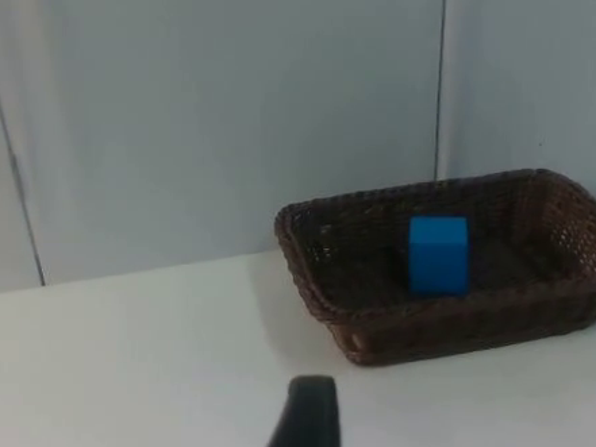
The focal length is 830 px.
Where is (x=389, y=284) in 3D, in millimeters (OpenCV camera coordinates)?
(83, 55, 754)

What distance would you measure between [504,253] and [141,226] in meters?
0.35

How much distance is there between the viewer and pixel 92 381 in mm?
679

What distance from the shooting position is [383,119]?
31.02 inches

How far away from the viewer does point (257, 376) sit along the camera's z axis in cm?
67.7

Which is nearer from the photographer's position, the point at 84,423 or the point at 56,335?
the point at 84,423

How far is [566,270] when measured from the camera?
2.490ft

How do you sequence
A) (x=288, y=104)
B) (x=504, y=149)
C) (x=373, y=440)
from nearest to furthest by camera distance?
(x=373, y=440)
(x=288, y=104)
(x=504, y=149)

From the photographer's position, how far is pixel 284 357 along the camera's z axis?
69.6 centimetres

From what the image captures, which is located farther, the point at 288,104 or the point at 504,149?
the point at 504,149

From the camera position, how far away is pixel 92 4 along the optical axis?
66.8 centimetres

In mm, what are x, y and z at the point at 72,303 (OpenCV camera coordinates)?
(-210, 74, 772)

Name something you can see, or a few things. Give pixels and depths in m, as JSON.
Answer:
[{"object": "blue cube", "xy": [439, 254], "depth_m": 0.709}, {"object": "grey partition wall", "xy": [197, 53], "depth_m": 0.711}]

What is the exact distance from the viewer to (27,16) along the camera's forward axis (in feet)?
2.17

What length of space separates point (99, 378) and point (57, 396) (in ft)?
0.12

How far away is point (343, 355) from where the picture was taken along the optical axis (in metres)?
0.69

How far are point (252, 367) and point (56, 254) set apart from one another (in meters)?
0.23

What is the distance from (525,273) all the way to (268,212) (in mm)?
247
